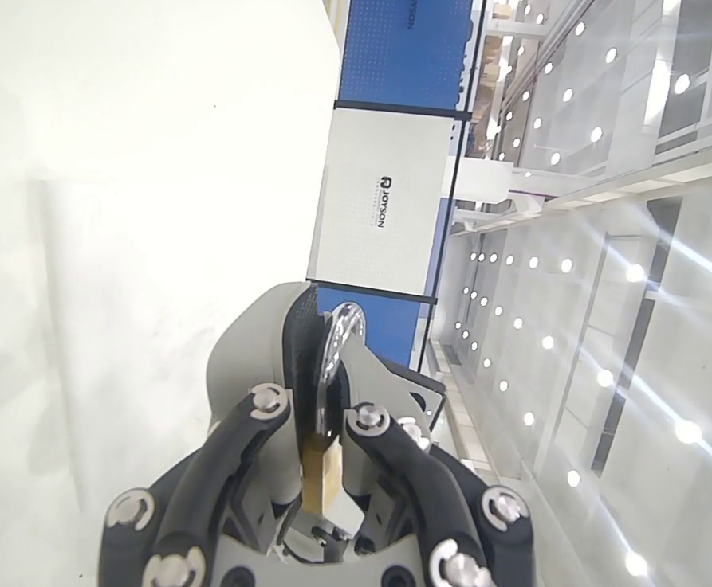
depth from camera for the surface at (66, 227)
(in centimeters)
17.2 centimeters.
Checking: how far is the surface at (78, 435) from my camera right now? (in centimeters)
19.9 centimeters.
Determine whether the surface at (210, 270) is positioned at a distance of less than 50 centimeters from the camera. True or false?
True.
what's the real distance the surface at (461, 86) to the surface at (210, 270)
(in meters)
3.063 meters.
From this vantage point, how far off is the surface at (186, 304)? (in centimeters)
29.3 centimeters.
